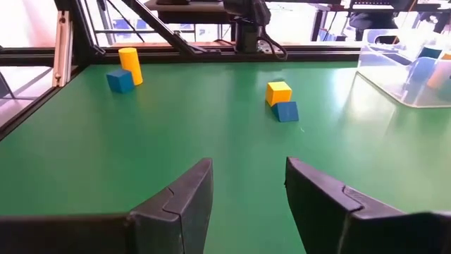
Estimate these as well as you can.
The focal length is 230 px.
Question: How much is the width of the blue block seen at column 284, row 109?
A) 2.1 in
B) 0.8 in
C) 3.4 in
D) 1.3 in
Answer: D

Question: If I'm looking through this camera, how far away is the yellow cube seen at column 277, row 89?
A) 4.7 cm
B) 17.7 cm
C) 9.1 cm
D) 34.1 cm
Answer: D

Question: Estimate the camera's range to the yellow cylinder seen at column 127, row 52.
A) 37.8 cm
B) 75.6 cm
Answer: A

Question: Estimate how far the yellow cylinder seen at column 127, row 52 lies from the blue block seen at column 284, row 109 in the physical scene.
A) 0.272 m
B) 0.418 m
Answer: A

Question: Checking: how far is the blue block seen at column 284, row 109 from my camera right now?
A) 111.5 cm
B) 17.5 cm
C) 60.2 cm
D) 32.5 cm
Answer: D

